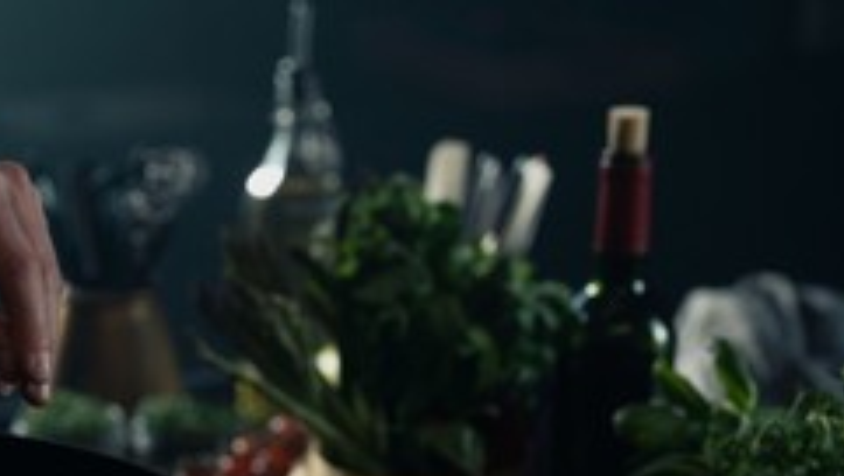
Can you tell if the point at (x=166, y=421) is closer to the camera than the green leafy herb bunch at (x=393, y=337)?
No.
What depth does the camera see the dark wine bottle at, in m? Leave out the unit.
1.78
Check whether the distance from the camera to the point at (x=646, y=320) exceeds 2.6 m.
No.
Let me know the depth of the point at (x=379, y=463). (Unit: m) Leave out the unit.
1.83
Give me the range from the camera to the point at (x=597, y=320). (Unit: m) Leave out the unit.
1.78
